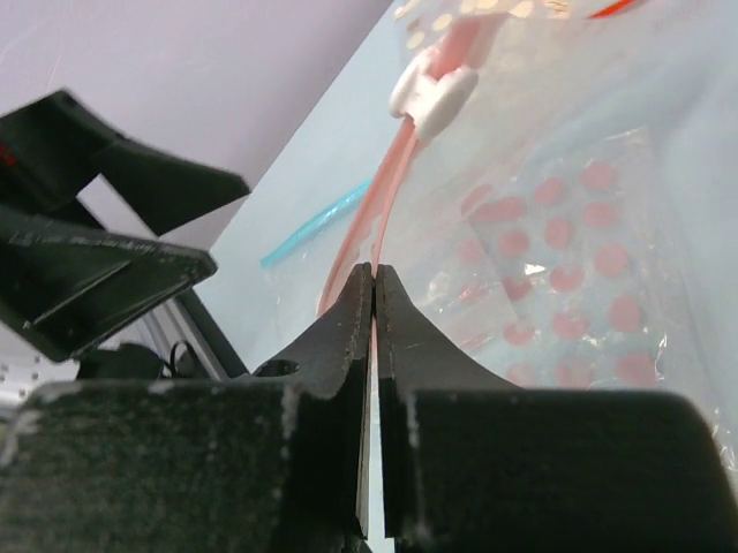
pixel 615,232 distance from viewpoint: 0.37 m
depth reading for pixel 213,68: 0.64 m
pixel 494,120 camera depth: 0.53 m
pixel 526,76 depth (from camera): 0.53 m
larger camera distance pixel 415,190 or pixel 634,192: pixel 415,190
